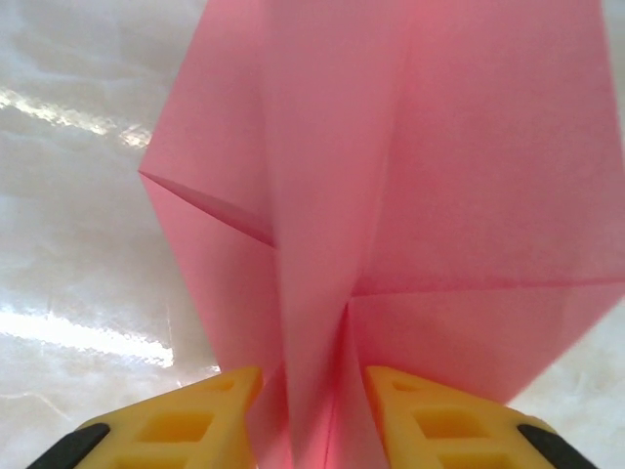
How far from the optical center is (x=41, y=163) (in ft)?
0.27

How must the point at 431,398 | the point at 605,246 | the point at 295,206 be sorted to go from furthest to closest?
the point at 605,246
the point at 295,206
the point at 431,398

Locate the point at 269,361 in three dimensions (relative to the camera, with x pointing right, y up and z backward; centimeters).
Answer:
(-1.2, -3.3, -10.2)

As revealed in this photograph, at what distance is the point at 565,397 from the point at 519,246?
0.06 meters

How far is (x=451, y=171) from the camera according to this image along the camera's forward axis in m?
0.10

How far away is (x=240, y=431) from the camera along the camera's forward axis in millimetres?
67

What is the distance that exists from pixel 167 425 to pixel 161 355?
0.03m

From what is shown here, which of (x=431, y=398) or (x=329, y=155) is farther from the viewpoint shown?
(x=329, y=155)

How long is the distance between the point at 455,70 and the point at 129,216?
8.8 centimetres

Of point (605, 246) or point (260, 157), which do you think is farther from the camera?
point (605, 246)

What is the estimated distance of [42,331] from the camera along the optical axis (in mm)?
92

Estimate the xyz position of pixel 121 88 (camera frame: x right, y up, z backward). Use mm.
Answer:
(-41, 32, -82)

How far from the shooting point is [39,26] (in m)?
0.08

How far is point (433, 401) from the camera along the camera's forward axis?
71mm

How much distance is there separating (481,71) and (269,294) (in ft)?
0.26

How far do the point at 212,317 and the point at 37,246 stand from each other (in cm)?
4.3

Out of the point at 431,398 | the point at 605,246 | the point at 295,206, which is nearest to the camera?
the point at 431,398

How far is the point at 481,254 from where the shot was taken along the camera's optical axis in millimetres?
109

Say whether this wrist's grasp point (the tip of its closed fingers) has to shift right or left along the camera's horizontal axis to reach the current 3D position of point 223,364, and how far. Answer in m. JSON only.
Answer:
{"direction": "left", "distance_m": 0.025}

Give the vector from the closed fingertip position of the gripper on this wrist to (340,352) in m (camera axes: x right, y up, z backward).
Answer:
(0.006, 0.006, -0.005)

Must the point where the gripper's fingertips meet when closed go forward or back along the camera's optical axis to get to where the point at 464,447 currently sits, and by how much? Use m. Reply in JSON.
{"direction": "back", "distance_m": 0.036}

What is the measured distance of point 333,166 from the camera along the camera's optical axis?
0.306 feet

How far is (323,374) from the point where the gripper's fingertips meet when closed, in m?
0.003

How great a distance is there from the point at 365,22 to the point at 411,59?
1.5 centimetres

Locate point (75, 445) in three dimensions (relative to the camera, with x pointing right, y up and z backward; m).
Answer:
(-0.036, -0.031, -0.058)

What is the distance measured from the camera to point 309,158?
92 mm
